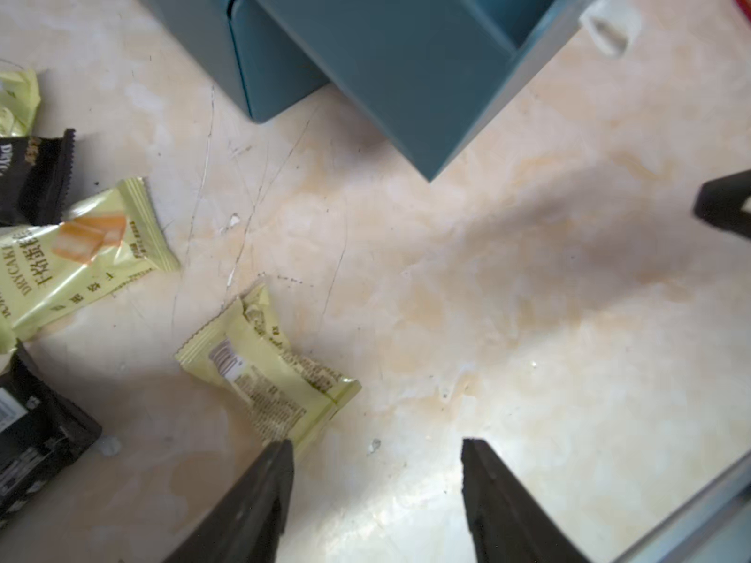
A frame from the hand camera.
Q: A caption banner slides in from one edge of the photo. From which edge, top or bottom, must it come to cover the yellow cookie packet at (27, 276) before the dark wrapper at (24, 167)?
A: Bottom
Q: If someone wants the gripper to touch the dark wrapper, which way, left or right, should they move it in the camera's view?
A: Left
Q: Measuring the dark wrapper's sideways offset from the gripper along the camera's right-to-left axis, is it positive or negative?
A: Positive
